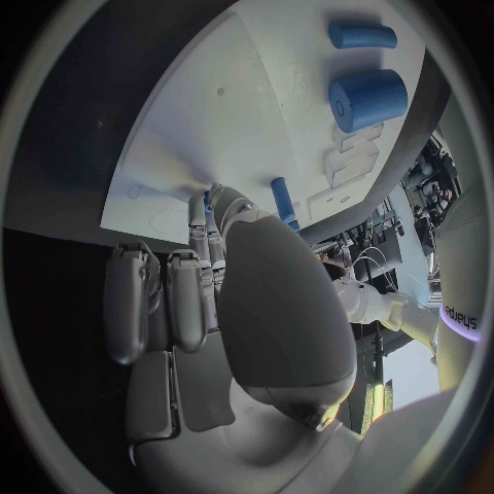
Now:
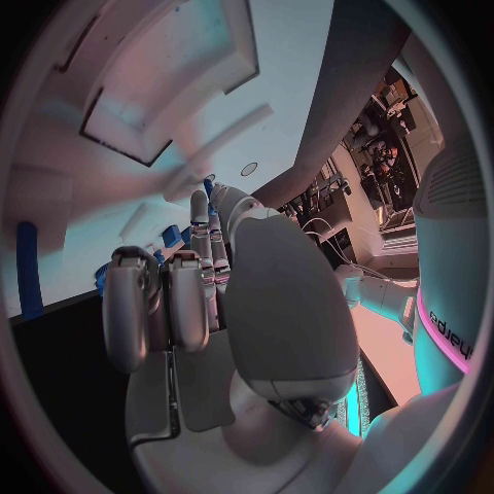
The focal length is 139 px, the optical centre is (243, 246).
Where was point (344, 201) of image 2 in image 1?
[396, 241]
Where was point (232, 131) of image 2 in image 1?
[348, 181]
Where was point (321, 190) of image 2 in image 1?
[375, 226]
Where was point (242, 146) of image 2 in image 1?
[348, 188]
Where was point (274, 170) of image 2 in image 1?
[352, 202]
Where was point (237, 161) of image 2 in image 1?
[343, 194]
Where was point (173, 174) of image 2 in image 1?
[319, 192]
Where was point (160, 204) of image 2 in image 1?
[304, 204]
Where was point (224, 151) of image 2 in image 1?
[342, 189]
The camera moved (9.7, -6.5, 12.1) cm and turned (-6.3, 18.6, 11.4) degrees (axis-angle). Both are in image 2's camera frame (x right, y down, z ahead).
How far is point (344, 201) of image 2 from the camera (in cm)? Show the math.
Same point in image 1: (396, 241)
Lens distortion: too large to triangulate
Estimated depth ≈ 125.1 cm
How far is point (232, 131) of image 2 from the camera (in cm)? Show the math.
Same point in image 1: (348, 181)
Lens distortion: too large to triangulate
Estimated depth ≈ 9.2 cm
